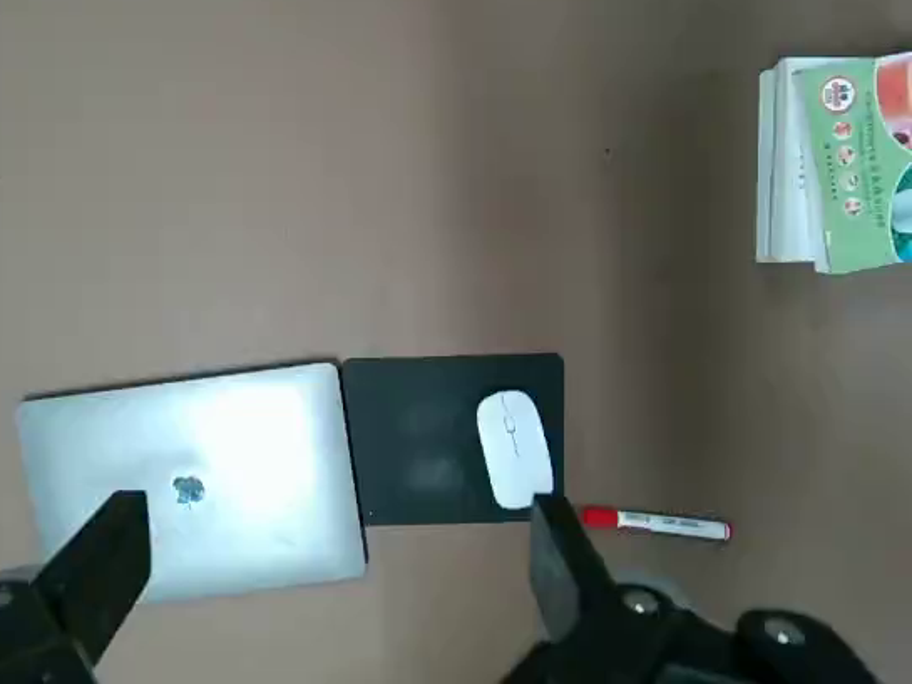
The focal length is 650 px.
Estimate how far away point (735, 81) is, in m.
0.584
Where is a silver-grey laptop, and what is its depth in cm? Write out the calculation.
Location: (236, 457)
Endpoints: (35, 508), (352, 468)
Size in pixels = sqrt((352 - 35)**2 + (508 - 468)**2) = 320 px
Real size ~ 30.3 cm
Depth = focal length * real size / size in pixels = 650 * 30.3 / 320 = 61.5 cm
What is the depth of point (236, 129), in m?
0.587
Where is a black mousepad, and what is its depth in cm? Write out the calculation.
Location: (412, 407)
Endpoints: (452, 356), (456, 523)
Size in pixels = sqrt((456 - 452)**2 + (523 - 356)**2) = 167 px
Real size ~ 16.2 cm
Depth = focal length * real size / size in pixels = 650 * 16.2 / 167 = 63.1 cm
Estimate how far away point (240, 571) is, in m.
0.616
